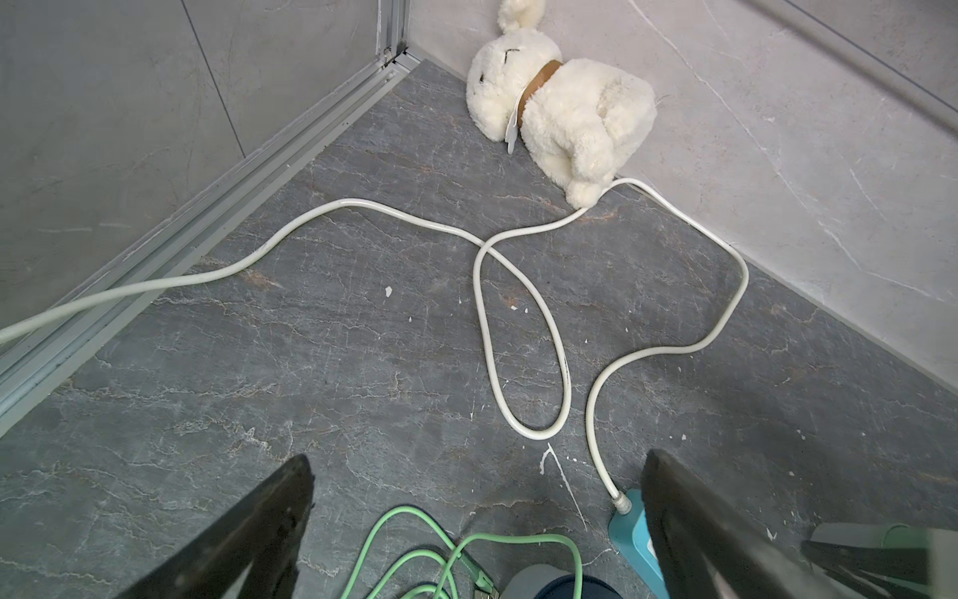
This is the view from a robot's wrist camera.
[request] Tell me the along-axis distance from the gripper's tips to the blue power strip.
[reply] Looking down the gripper's axis, the fingertips are behind the blue power strip by 3.6 inches.
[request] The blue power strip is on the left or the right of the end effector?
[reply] To center on the blue power strip, the arm must translate right.
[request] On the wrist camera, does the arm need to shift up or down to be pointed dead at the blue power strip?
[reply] As shown by the wrist cam, the gripper reaches the blue power strip in aim by moving down.
